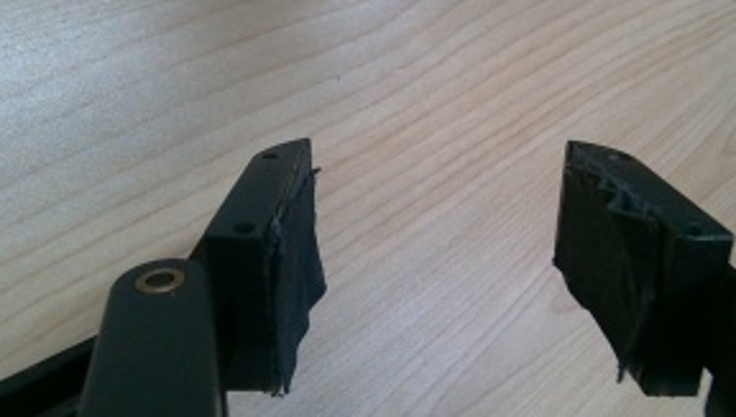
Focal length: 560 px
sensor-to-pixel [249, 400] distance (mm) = 138
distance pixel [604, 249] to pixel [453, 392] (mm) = 96
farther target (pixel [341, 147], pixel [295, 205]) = pixel [341, 147]
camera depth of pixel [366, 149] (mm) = 156
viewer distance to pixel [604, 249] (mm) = 86
